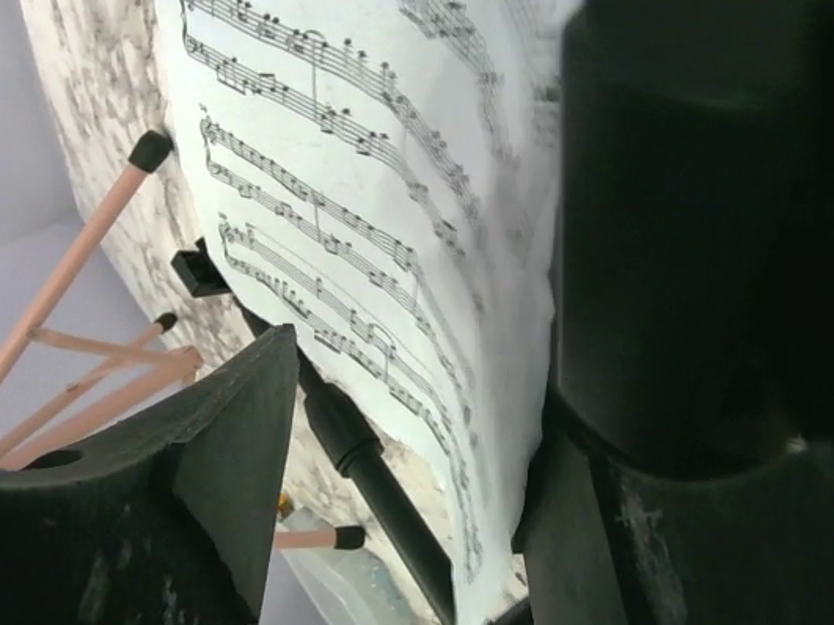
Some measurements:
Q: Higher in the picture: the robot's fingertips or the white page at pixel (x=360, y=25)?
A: The white page at pixel (x=360, y=25).
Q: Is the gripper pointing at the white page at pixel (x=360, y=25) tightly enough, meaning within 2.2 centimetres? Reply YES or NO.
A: NO.
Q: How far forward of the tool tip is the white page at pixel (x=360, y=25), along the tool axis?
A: About 70 millimetres.
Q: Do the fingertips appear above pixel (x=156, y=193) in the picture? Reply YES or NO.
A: NO.
